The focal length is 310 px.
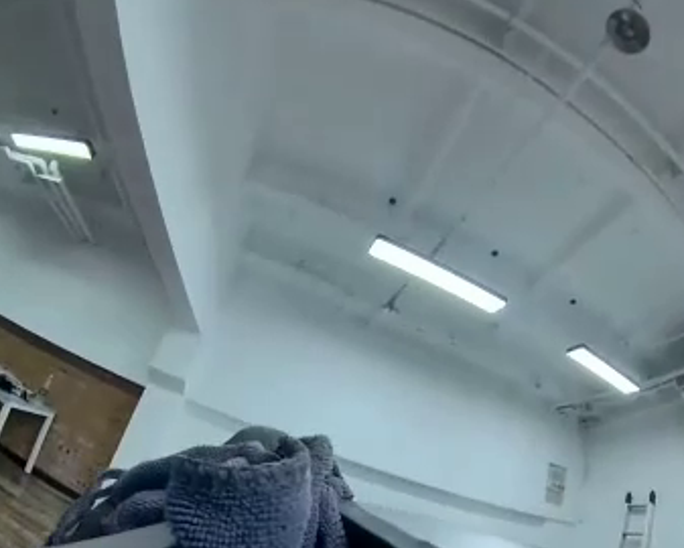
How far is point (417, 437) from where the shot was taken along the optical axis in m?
3.132

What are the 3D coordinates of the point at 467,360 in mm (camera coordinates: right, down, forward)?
(1663, 1060, 3802)

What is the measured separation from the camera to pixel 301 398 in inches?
118.76

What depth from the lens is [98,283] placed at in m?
3.010

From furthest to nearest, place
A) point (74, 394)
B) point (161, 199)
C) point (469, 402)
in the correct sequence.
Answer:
point (469, 402)
point (74, 394)
point (161, 199)

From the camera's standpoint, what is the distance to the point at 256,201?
304.9cm

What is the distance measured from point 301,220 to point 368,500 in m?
2.989

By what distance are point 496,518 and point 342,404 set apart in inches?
97.69

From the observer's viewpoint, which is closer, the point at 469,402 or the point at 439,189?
the point at 439,189

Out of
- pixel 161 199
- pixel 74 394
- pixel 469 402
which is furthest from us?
pixel 469 402

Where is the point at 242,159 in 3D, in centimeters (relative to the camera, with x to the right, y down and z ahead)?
(-79.8, -98.0, 250.4)

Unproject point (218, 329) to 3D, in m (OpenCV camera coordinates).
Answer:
(-1.347, 0.574, 3.136)

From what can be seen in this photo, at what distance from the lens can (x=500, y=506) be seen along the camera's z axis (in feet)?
9.562

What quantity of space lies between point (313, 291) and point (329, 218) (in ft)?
3.376

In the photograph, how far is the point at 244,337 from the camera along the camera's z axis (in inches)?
125.21

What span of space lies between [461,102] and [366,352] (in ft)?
8.564

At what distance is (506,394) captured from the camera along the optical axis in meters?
3.774

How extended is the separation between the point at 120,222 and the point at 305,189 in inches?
96.19

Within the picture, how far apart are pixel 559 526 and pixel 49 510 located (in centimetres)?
601.6

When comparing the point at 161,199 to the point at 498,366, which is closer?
the point at 161,199

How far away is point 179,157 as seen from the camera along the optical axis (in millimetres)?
1580

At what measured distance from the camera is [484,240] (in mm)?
2830
